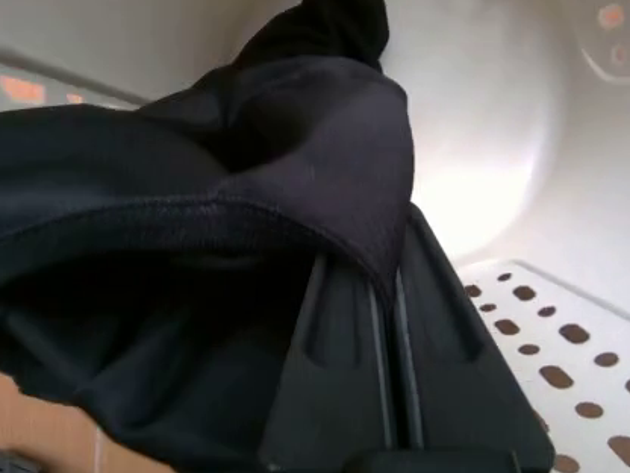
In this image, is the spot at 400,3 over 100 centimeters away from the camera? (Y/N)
N

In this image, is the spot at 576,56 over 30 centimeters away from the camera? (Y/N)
Y

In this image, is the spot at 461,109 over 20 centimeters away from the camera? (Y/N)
Y

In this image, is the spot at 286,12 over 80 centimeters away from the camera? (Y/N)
N

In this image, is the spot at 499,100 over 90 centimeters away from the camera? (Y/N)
N

